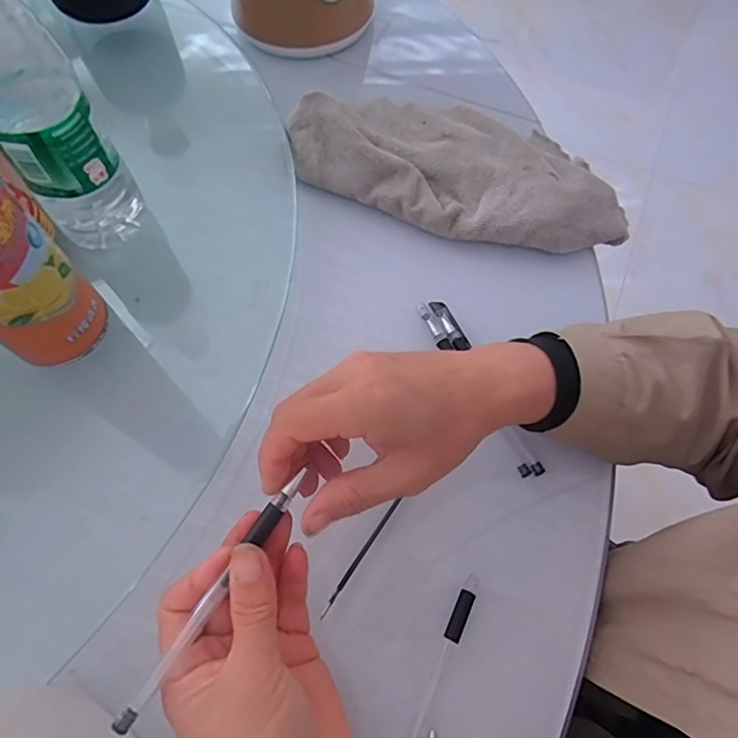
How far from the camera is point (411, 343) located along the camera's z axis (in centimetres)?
38.8

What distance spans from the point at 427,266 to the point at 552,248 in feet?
0.34

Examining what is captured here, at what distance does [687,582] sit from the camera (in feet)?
0.92

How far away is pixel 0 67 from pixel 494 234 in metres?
0.33

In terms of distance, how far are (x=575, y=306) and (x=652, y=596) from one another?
0.21 metres

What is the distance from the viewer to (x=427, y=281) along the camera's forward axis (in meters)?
0.41

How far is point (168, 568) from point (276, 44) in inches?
20.04

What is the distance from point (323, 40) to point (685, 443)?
0.50 metres

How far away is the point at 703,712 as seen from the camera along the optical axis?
25.6cm

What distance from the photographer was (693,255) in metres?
1.48

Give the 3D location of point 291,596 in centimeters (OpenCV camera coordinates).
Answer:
(-3.9, 11.6, 27.0)

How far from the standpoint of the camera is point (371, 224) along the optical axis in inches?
17.36

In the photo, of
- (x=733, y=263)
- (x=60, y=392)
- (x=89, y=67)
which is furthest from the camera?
(x=733, y=263)

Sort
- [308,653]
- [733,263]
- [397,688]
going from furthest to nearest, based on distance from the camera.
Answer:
[733,263], [397,688], [308,653]

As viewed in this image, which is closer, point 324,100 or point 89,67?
point 324,100

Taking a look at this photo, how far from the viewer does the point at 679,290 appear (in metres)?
1.54

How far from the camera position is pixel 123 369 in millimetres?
478

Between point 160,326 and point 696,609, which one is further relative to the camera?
point 160,326

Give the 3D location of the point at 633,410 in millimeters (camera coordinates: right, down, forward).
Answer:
(154, 24, 297)

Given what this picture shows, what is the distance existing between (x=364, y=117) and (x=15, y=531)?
1.559ft

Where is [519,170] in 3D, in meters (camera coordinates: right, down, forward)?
(0.129, -0.169, 0.432)

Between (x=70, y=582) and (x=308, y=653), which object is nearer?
(x=308, y=653)

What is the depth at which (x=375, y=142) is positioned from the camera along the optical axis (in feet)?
1.52
